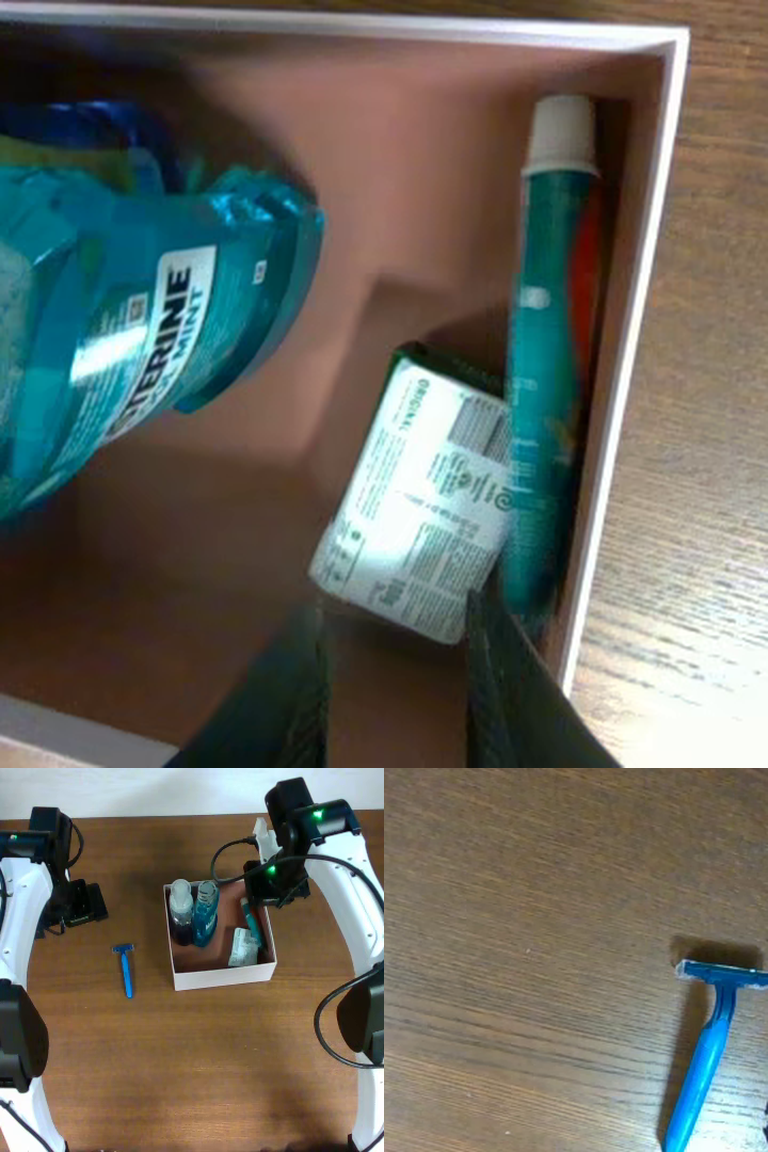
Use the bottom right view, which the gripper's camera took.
how far away is the blue razor near <710, 1049> from the camera in this shot
1. 215mm
2. 426mm
Answer: 1
What's the depth of the point at <556, 817> in this frame?
1. 192mm
2. 104mm
Answer: 1
Distance from camera: which is greater, the point at <481, 1149> or the point at <496, 823>?
1. the point at <496, 823>
2. the point at <481, 1149>
Answer: 2
